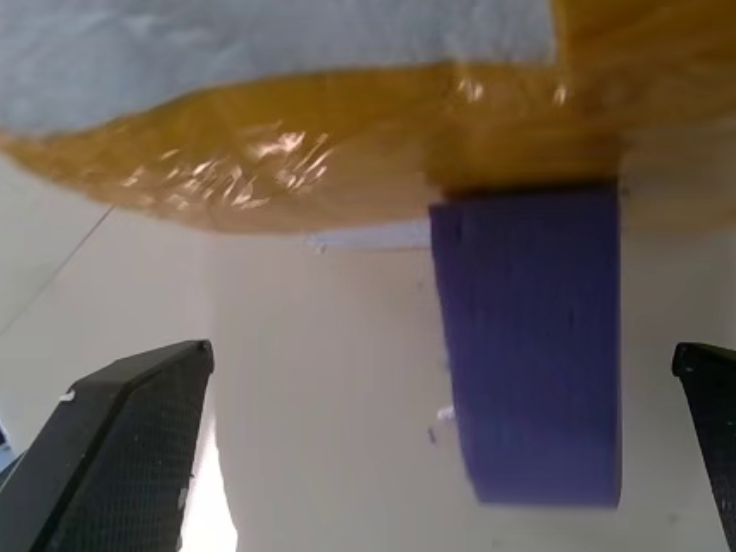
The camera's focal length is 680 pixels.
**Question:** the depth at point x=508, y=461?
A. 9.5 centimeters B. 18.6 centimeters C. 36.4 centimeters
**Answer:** A

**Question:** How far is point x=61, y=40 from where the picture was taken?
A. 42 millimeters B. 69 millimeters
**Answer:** B

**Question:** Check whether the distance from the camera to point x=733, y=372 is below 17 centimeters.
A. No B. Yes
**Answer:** B

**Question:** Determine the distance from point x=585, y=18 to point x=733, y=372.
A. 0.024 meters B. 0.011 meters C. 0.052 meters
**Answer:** C

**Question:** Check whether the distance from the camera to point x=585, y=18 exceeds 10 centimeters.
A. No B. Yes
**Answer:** A

